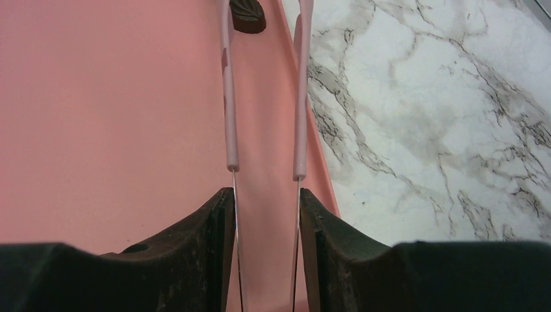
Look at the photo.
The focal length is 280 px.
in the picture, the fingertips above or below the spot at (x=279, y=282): above
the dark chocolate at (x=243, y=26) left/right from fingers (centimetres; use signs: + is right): -1.9
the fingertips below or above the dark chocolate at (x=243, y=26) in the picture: below
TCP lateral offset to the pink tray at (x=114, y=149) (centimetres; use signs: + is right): -10.4
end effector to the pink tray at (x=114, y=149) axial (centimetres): 4.4
